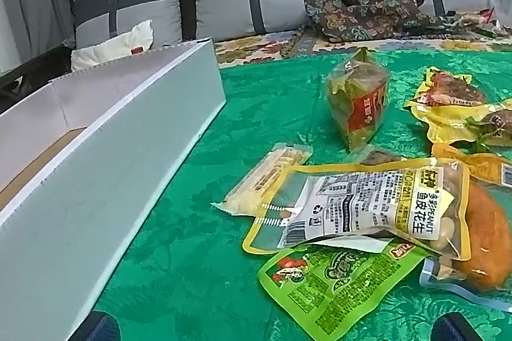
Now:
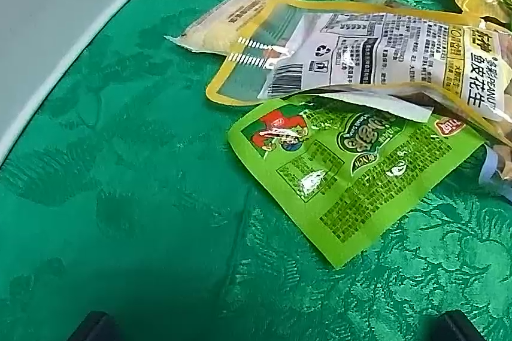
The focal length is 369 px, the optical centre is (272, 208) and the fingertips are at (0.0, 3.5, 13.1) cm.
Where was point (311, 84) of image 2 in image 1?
[311, 235]
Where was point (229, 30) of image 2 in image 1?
[256, 196]
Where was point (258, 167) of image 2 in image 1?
[277, 294]
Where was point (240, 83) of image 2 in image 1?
[265, 238]
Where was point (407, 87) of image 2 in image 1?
[373, 228]
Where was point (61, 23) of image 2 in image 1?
[134, 191]
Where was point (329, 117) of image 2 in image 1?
[322, 257]
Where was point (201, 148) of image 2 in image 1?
[241, 284]
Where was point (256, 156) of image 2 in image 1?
[275, 287]
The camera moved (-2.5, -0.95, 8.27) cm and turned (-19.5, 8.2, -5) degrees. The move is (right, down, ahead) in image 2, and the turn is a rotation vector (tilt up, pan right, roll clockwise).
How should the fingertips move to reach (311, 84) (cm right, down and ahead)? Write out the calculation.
Same point in image 1: (311, 235)
Lens distortion: small
Without the rotation = (311, 235) rotated by (19.5, -8.2, 5) degrees = (261, 108)
Disparity in x = 261 − 311 = -50 px
Pixels from centre = 261 − 272 = -11 px
Depth = (focal length × move right − pixels from centre × move ahead) ÷ disparity = (369 × (-2.5) − (-11) × 8.27) ÷ (-50) = (-922.5 − (-90.97)) ÷ (-50) = -831.53 ÷ (-50) = 16.6 cm
Right of the camera ≈ 1.8 cm
Down from the camera ≈ -5.9 cm
From the fingertips = (right, down, depth) − fingertips = (1.8, -5.9, 16.6) − (0.0, 3.5, 13.1) = (1.8, -9.4, 3.5) cm
If I closed now, would that point be between the fingertips? no
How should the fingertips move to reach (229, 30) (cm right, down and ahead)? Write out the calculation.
Same point in image 1: (256, 196)
Lens distortion: too large to triangulate
Estimated depth ≈ 19.1 cm
Right of the camera ≈ -2.5 cm
Down from the camera ≈ -10.1 cm
From the fingertips = (right, down, depth) − fingertips = (-2.5, -10.1, 19.1) − (0.0, 3.5, 13.1) = (-2.5, -13.6, 6.0) cm
If I closed now, would that point be between the fingertips? no
